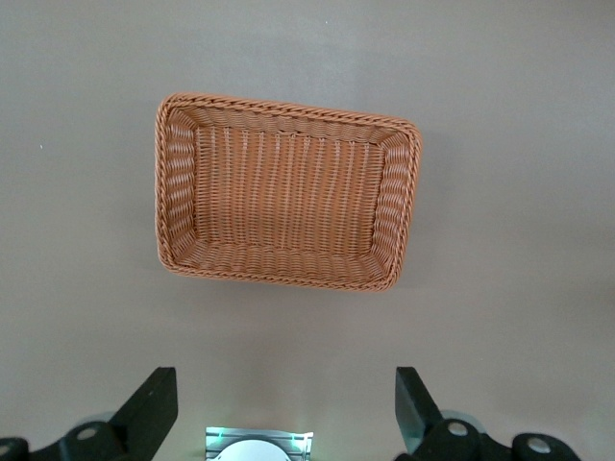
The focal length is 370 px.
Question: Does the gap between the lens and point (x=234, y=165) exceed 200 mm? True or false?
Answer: True.

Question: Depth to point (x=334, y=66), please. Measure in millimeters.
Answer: 517 mm.

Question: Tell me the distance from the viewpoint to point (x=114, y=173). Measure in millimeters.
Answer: 541 mm.

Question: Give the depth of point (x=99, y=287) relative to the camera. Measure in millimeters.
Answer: 587 mm.

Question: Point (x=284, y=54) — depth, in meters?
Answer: 0.510 m.

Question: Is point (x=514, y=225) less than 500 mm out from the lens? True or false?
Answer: False.

